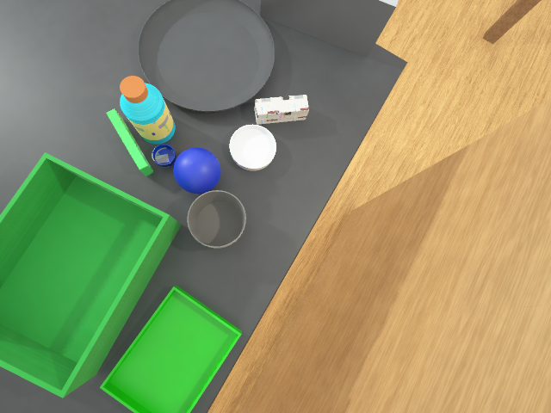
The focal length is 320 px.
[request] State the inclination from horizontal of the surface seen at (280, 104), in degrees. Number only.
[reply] 0
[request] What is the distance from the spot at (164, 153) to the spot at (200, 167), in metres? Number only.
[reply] 0.098
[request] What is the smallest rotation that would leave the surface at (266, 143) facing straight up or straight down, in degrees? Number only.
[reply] 1
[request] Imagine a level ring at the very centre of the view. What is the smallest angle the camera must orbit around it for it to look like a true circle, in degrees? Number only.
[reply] 13
